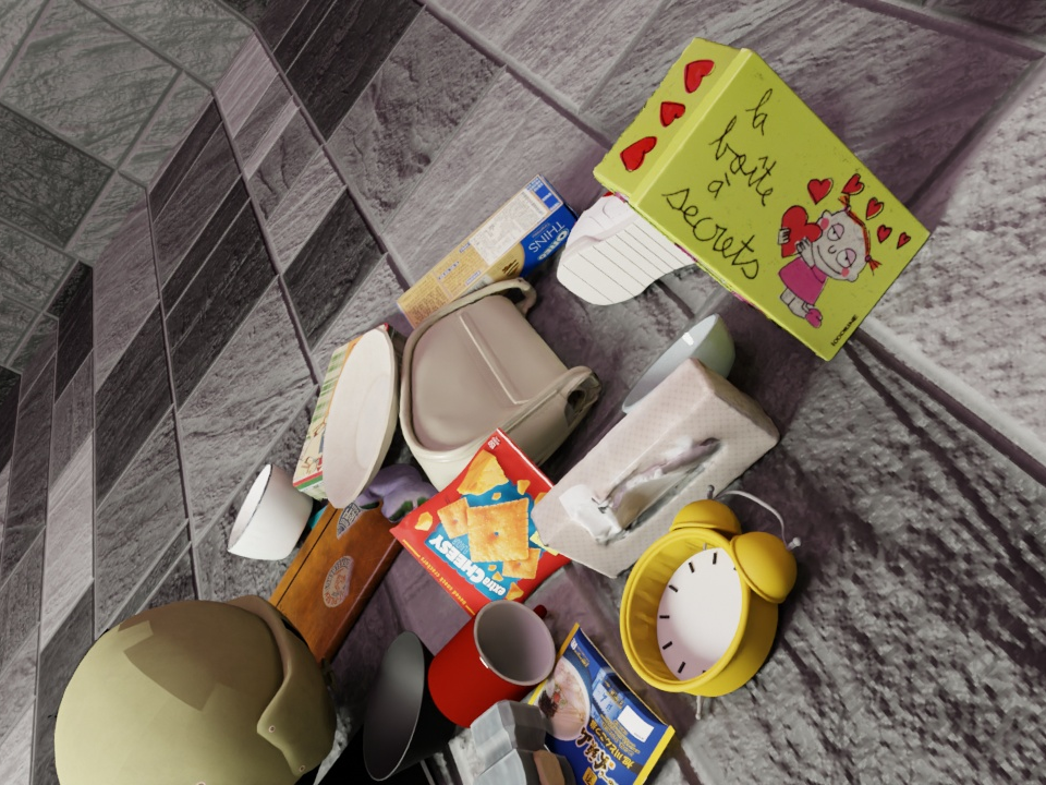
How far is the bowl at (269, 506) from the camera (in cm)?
119.6
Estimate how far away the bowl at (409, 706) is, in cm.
86.3
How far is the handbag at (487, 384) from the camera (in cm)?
97.8
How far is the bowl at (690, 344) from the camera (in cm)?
79.2
